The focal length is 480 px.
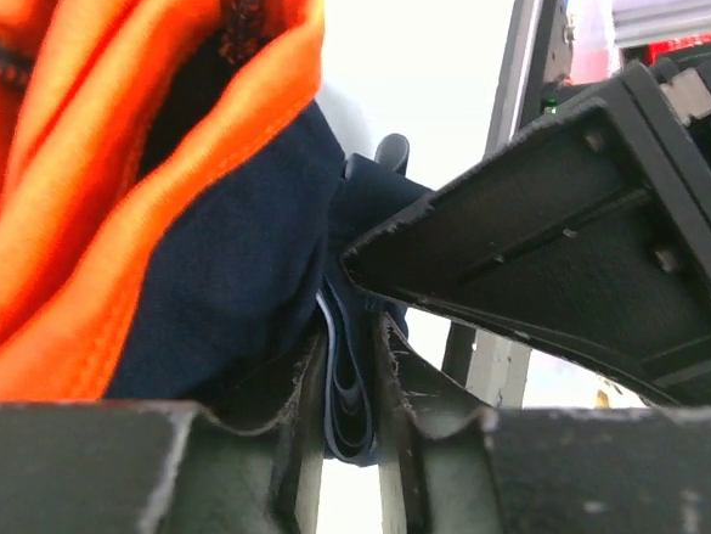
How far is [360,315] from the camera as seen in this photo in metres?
0.141

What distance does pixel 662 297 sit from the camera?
0.347 feet

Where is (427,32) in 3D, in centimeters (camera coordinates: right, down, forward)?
(3.1, -10.3, 20.7)

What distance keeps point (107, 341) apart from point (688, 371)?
116 mm

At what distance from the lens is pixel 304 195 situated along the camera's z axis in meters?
0.121

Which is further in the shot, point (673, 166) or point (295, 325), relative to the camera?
point (295, 325)

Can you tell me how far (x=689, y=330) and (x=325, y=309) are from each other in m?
0.087

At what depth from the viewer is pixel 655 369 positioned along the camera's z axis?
0.109 metres

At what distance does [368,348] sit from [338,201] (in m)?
0.043

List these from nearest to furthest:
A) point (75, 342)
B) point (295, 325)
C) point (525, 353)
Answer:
point (75, 342), point (295, 325), point (525, 353)

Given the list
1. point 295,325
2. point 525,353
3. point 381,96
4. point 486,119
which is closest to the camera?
point 295,325

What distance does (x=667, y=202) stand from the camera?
0.313 feet

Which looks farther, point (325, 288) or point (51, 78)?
point (325, 288)

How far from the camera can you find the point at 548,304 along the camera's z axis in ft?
0.389

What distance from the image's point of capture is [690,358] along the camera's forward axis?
0.347ft

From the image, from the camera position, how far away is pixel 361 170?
0.140m

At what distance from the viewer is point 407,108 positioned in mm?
199

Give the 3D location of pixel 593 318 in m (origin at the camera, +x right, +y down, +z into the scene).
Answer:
(0.057, 0.012, 0.114)

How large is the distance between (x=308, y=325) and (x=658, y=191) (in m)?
0.087

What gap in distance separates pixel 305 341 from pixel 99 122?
0.067 metres

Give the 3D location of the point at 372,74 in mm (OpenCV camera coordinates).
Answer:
(6, -71, 175)

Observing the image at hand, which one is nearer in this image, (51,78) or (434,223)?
(51,78)

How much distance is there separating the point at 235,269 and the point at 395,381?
0.138 feet
